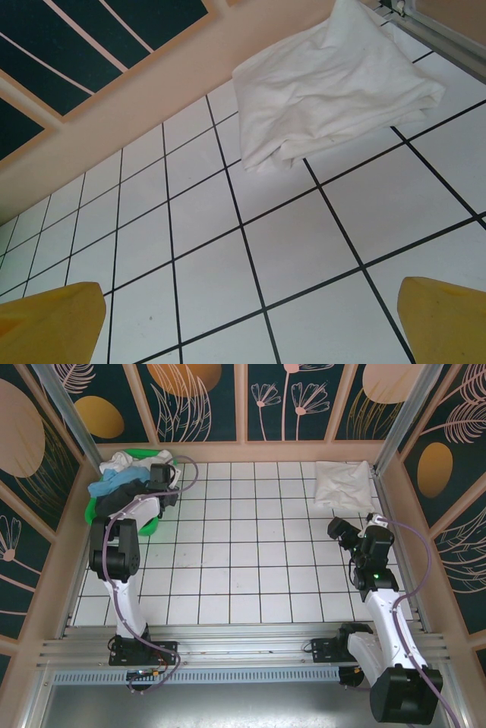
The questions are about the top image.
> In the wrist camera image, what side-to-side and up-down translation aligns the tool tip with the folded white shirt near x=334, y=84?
0.111 metres right and 0.020 metres up, then it's aligned.
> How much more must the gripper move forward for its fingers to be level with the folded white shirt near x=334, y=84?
The folded white shirt near x=334, y=84 is 0.320 metres ahead.
